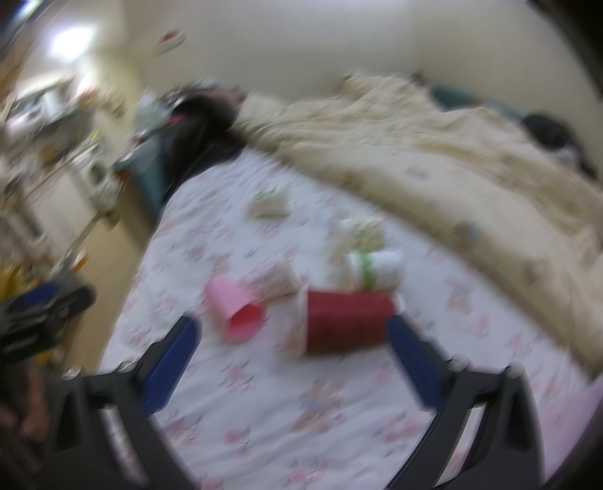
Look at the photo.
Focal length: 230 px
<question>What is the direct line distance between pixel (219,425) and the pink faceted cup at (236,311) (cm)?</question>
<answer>15.8</answer>
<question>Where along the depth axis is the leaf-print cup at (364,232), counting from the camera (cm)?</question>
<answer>36.3</answer>
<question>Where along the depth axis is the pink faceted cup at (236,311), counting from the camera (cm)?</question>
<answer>28.5</answer>
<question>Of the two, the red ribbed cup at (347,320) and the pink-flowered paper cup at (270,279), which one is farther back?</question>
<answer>pink-flowered paper cup</answer>
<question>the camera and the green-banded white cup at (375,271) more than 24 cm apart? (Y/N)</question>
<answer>Y.</answer>
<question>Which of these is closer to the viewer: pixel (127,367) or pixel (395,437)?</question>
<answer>pixel (127,367)</answer>
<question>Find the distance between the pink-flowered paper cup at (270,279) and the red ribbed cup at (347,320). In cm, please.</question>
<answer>13.0</answer>
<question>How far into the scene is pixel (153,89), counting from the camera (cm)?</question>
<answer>116.3</answer>
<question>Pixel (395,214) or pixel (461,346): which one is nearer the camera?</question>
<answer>pixel (461,346)</answer>
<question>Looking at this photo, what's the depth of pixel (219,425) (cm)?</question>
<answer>22.1</answer>
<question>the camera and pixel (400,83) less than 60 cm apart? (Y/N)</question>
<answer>N.</answer>
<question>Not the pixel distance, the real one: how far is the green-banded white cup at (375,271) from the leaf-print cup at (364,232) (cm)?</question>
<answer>8.3</answer>
